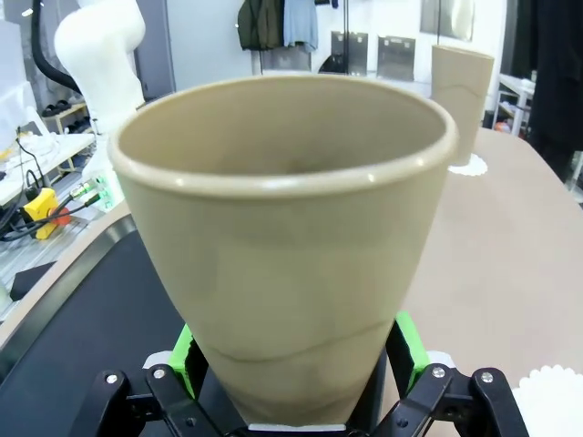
(1) Identify whichever of the cup near (287, 228) and the coaster near (551, 387) lies farther from the camera.
Solution: the coaster
(2) Identify whichever of point (527, 294) and point (351, 124) lies farther from the camera.
Solution: point (527, 294)
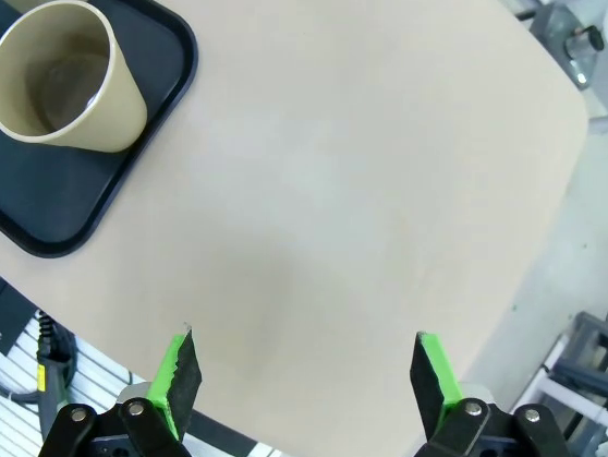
(3) Identify whichever of the tray near (13, 204) and point (303, 396) lies farther from the camera.
Solution: point (303, 396)
(4) Identify whichever of point (522, 346) and point (271, 86) lies farther from the camera.
Solution: point (522, 346)
